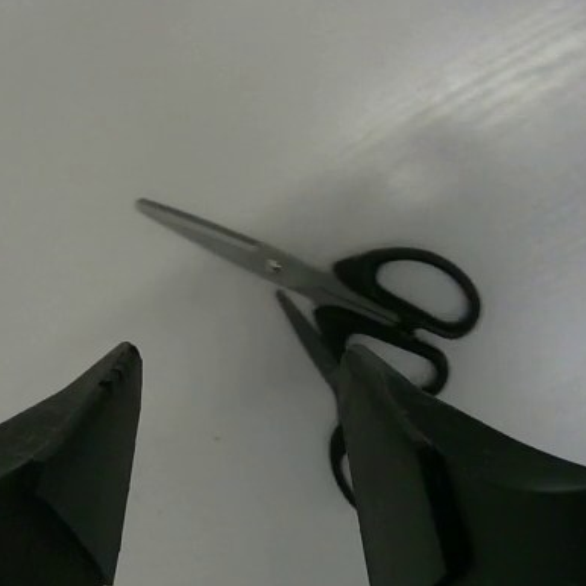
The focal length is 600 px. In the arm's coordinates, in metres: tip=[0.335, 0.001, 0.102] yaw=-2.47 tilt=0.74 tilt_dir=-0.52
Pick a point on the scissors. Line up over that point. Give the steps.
Scissors: pixel (349, 295)
Spot straight below the gripper: (328, 278)
Gap right in the image ≈ 0.009 m
Gap up in the image ≈ -0.007 m
Image right, in the arm's axes = (cos(yaw), sin(yaw)) = (cos(-2.47), sin(-2.47)) = (-0.783, -0.622)
Image up, in the arm's axes = (-sin(yaw), cos(yaw)) = (0.622, -0.783)
Move = gap right * image right + gap up * image up = 0.009 * (-0.783, -0.622) + (-0.007) * (0.622, -0.783) = (-0.011, 0.000) m
New position = tip + move = (0.335, 0.001) + (-0.011, 0.000) = (0.324, 0.001) m
Length of the move = sqrt((-0.011)^2 + 0.000^2) = 0.011 m
Lined up to begin with (within 0.02 m)? 0.011 < 0.02, so yes
